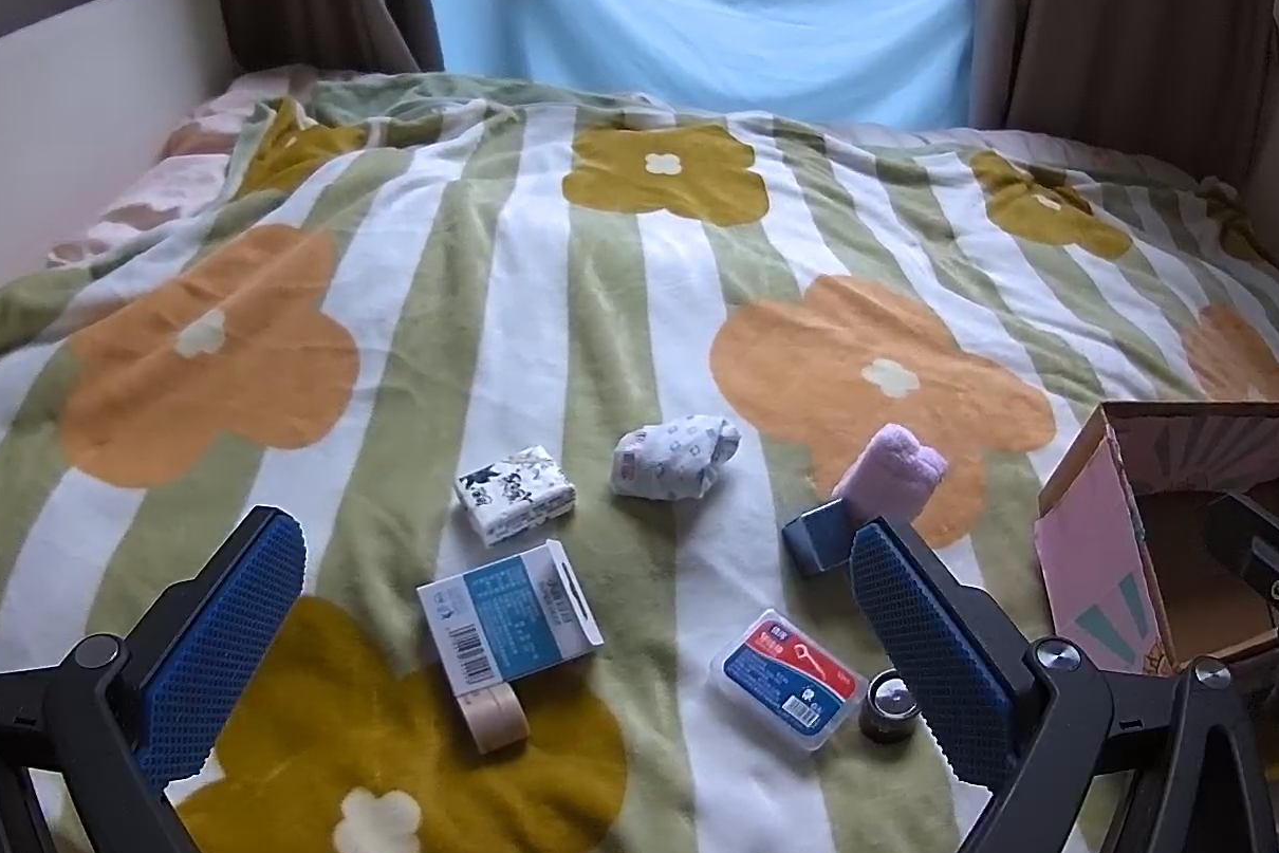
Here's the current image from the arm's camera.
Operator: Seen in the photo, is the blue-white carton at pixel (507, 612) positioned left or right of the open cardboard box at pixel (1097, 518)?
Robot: Left
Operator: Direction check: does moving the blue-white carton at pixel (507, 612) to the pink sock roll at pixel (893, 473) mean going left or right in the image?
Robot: Right
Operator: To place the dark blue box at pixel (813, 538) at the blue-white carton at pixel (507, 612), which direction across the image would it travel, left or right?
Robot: Left
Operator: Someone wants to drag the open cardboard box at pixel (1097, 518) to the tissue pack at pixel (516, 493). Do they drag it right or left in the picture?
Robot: Left
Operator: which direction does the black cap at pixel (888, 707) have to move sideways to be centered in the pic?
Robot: Left
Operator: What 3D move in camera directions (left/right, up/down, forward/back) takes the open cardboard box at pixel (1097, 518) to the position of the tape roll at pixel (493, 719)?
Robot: 34.0 cm to the left, 8.6 cm down and 0.7 cm forward
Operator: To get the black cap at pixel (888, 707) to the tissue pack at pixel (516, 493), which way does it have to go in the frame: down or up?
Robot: Up
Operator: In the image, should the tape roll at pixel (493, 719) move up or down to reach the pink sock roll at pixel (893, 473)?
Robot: Up
